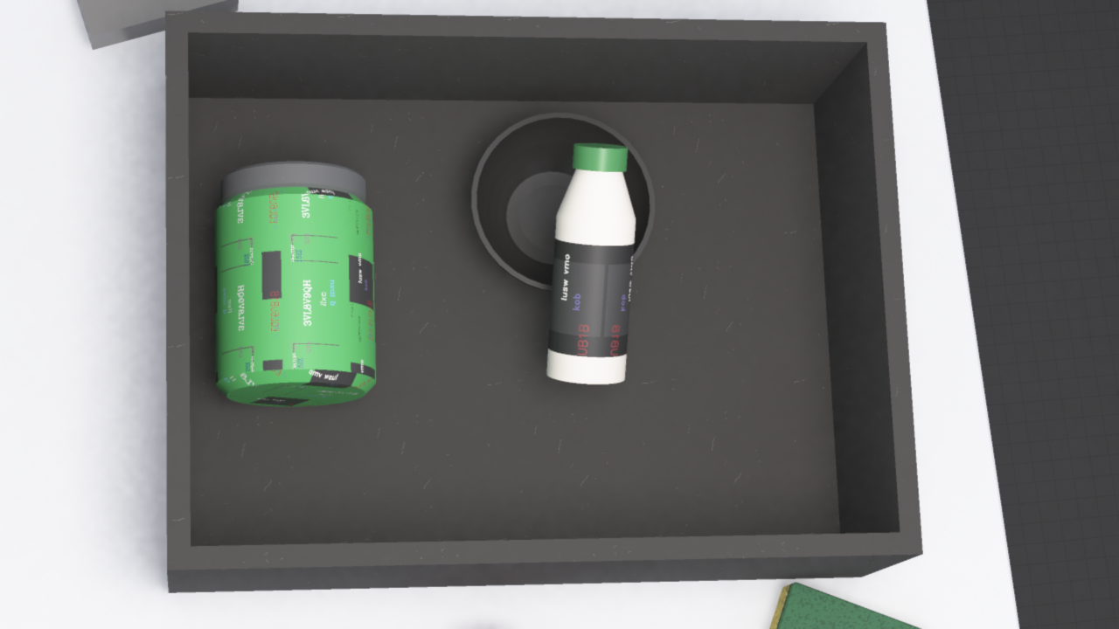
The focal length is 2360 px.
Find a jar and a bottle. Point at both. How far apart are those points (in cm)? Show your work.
Jar: at (294, 286), depth ≈ 127.4 cm
Bottle: at (592, 270), depth ≈ 130.1 cm
Difference across the image ≈ 16.1 cm
Depth difference = 130.1 − 127.4 = 2.7 cm
Distance = √(difference across the image² + depth difference²) = √(16.1² + 2.7²) = 16.3 cm
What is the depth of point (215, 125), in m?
1.377
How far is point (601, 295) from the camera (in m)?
1.304
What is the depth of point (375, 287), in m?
1.371
